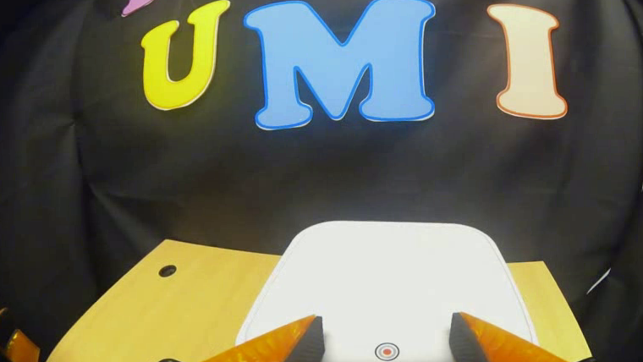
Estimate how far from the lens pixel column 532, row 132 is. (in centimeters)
Maybe 39.1 centimeters.
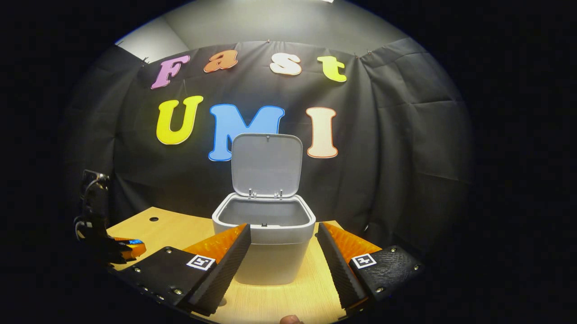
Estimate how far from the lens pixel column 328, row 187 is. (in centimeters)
Maybe 71.1 centimeters.
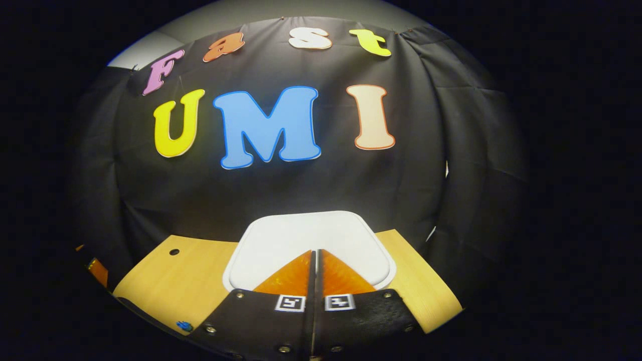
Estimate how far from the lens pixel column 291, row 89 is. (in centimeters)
Maybe 44.8 centimeters.
